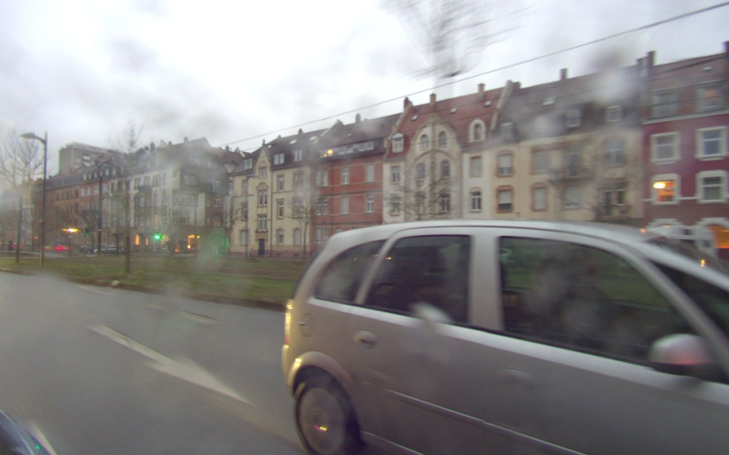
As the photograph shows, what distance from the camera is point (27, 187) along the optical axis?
77.0ft

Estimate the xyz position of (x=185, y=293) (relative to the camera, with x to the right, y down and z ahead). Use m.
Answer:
(-4.60, 1.64, 10.60)

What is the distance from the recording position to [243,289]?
10273 millimetres

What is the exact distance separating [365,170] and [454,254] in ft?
153

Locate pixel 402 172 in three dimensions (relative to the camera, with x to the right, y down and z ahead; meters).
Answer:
(4.14, -5.81, 45.54)

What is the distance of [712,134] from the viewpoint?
3085cm

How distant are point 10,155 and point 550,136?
127ft

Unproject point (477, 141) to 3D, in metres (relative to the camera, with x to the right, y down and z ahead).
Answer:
(10.96, -8.12, 40.79)

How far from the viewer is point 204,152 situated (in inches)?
3025

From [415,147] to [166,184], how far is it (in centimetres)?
5010

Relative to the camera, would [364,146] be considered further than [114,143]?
Yes

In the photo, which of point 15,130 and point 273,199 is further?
point 273,199

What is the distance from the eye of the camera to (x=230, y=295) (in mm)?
9708

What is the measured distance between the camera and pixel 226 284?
1097 cm

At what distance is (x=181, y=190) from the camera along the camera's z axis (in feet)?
240

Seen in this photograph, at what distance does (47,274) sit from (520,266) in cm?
1936

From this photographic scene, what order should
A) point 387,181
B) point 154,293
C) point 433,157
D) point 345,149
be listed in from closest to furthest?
point 154,293, point 433,157, point 387,181, point 345,149

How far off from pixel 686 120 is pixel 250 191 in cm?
4974

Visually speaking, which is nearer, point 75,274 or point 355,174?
point 75,274

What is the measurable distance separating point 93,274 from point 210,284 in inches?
251

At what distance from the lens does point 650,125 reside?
32.9 meters

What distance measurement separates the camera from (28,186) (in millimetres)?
23570

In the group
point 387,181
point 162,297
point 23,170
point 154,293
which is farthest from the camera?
point 387,181
